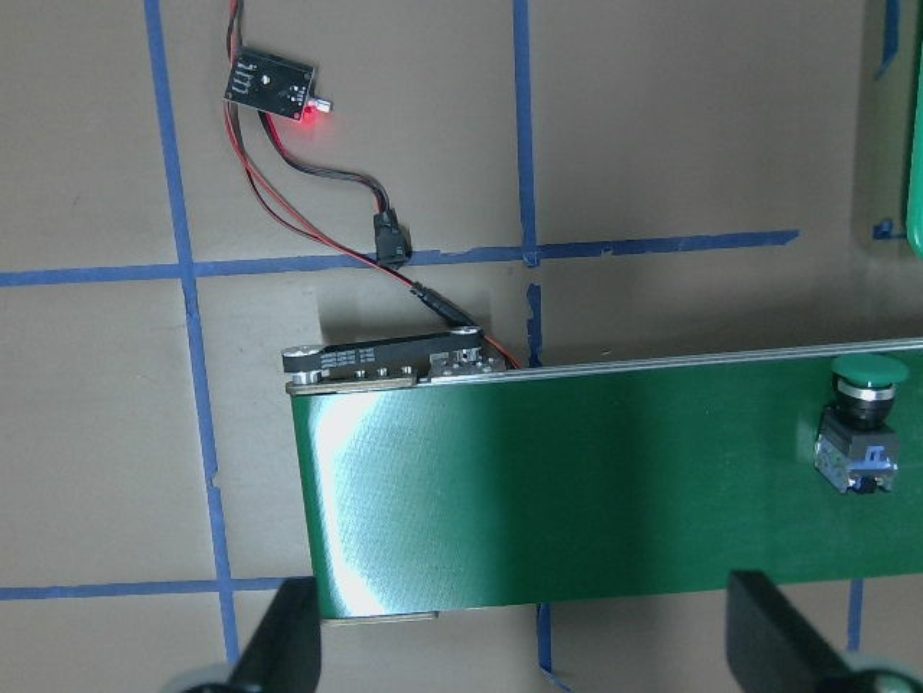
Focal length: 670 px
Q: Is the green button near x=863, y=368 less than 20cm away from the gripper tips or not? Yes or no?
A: No
